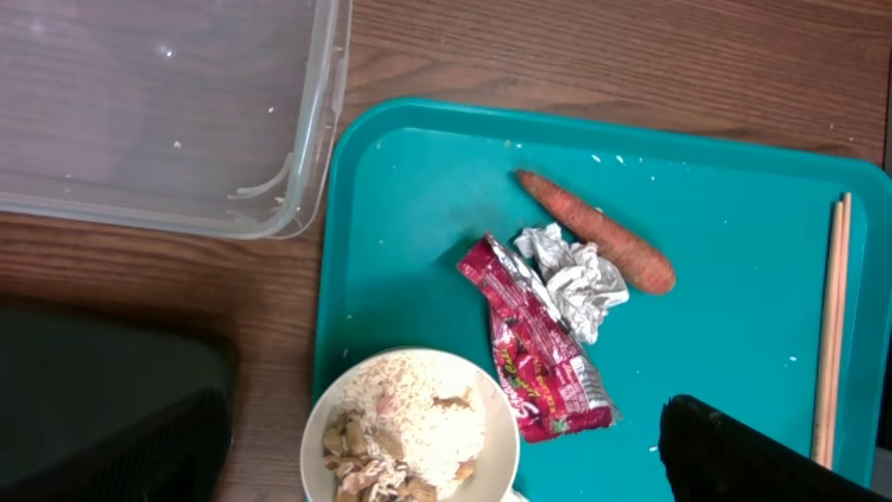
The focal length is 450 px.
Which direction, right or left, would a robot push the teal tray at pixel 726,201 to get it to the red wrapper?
left
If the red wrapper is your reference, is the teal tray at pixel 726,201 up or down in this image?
up
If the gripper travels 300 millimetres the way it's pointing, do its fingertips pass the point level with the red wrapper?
yep
